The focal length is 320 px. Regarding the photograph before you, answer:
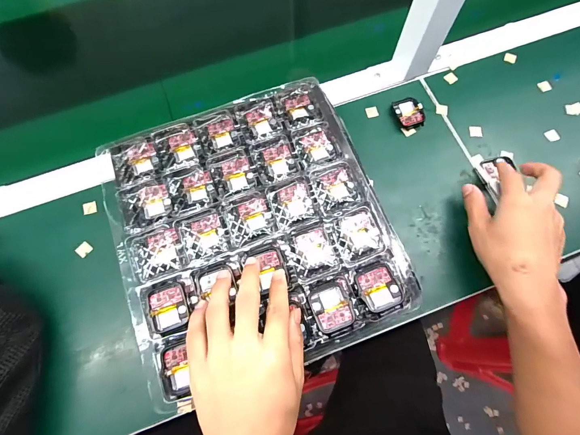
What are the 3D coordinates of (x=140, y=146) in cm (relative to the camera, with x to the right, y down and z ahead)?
(-17.2, -8.2, 37.1)

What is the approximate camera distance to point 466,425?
3.151 feet

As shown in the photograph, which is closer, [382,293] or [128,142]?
[382,293]

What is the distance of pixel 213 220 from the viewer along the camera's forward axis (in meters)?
0.344

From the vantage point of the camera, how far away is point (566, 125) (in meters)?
0.444

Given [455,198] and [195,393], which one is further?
[455,198]

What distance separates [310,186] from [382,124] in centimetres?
17.6

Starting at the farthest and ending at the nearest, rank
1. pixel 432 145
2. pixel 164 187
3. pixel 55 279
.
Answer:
pixel 432 145, pixel 55 279, pixel 164 187

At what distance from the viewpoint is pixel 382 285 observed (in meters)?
0.313

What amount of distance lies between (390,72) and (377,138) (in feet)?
0.340

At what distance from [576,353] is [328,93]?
42.2 centimetres

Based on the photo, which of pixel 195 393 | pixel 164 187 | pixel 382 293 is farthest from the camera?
pixel 164 187

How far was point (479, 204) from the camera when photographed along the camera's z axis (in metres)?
0.364

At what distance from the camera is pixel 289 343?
27.5 centimetres

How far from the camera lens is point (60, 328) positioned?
0.365 m

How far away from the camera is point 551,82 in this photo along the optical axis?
0.469 m

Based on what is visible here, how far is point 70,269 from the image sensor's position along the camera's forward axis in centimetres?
39.8

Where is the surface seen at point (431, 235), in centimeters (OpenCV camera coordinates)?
(17.6, 2.2, 40.2)

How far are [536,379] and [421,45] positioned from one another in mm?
401

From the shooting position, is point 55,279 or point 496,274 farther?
point 55,279

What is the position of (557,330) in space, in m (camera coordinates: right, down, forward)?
(0.259, 0.109, 0.312)

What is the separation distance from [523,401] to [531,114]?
37.4cm

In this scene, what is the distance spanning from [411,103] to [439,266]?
0.226 metres
